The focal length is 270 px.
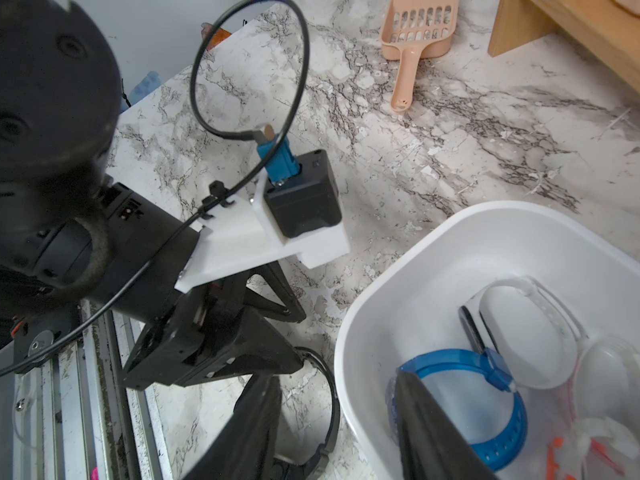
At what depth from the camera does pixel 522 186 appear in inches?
8.97

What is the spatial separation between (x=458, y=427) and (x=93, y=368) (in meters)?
0.334

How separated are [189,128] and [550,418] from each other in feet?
1.581

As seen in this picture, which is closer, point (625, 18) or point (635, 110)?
point (625, 18)

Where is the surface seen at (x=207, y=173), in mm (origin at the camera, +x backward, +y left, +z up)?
(-351, 145, 81)

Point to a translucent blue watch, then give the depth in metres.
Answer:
(462, 399), 0.180 metres

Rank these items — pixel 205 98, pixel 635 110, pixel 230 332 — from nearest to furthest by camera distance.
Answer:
pixel 230 332 → pixel 635 110 → pixel 205 98

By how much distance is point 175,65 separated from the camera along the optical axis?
20.57 inches

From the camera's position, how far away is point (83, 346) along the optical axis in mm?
296

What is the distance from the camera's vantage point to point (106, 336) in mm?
303

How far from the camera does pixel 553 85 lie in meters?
0.258

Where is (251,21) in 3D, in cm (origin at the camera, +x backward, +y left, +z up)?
(-47.7, 12.1, 36.0)

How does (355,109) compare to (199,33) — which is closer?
(355,109)

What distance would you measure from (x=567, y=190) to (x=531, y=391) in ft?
0.507

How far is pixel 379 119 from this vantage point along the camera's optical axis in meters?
0.304

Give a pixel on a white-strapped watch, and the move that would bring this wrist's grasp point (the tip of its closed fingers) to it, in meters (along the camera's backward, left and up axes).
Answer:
(525,328), offset (-0.086, -0.138, -0.007)

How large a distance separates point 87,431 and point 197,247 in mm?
234

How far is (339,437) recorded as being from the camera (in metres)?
0.195

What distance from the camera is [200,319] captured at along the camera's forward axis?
0.139m
